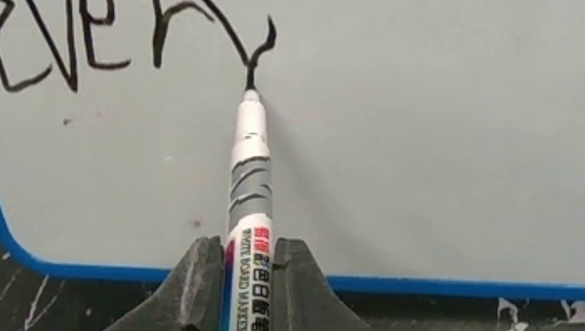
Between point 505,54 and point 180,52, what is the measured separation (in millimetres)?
90

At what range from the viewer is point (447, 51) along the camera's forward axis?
0.193m

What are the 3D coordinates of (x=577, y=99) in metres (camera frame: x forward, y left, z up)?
(0.192, -0.075, 0.017)

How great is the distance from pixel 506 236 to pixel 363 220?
0.142 feet

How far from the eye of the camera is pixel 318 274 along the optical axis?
0.119 meters

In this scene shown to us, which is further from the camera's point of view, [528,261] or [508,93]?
[528,261]

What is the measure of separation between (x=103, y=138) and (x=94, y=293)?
80mm

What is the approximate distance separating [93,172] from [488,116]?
0.127 m

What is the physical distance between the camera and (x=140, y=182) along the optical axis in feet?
0.781

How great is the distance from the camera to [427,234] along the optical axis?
0.225 metres

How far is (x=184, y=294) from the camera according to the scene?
107mm

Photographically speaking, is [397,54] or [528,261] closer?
[397,54]

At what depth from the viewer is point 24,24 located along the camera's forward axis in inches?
8.52

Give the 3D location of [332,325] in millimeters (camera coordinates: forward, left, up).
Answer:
(94, -5, -21)

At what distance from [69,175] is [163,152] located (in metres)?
0.037

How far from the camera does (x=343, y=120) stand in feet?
0.692

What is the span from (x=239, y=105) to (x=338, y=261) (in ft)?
0.202

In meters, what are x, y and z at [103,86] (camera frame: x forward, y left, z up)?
(0.222, 0.058, 0.024)

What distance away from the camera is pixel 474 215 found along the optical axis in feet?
0.714

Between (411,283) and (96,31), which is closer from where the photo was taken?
(96,31)

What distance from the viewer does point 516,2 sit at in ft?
0.600
